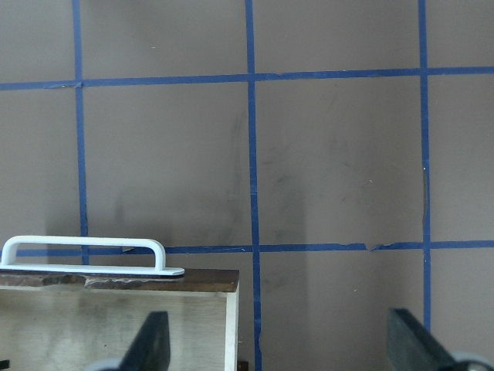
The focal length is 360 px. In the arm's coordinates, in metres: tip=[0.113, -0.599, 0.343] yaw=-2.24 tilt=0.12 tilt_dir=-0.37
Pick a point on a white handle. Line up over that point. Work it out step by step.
White handle: pixel (9, 253)
Where the gripper would land: (266, 231)
Offset right in the image ≈ -0.258 m
Offset up in the image ≈ -0.001 m
Image right, in the arm's axes = (cos(yaw), sin(yaw)) = (cos(-2.24), sin(-2.24)) = (-0.620, -0.784)
Image up, in the arm's axes = (-sin(yaw), cos(yaw)) = (0.784, -0.620)
Move = offset right · image right + offset up · image up = -0.258 · (-0.620, -0.784) + (-0.001) · (0.784, -0.620) = (0.159, 0.203) m
Target = tip + move = (0.113, -0.599) + (0.159, 0.203) = (0.272, -0.396) m
Distance to move = √(0.159² + 0.203²) = 0.258 m
Lined up before the move (within 0.02 m)? 0.258 ≥ 0.02, so no
